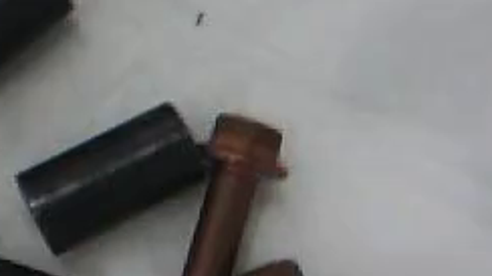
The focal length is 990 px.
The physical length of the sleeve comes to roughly 3 cm.
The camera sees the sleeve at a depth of 19 cm.
